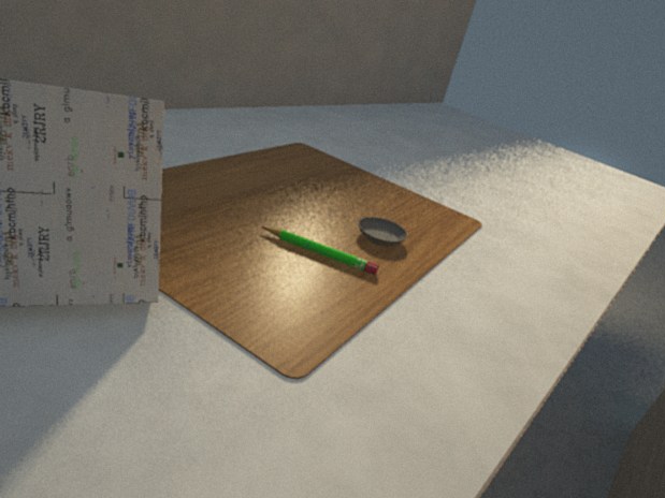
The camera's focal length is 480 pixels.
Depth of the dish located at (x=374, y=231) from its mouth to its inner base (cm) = 1.1
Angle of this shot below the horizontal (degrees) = 28
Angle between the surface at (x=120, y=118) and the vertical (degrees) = 17
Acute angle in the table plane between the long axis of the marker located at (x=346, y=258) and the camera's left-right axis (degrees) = 20
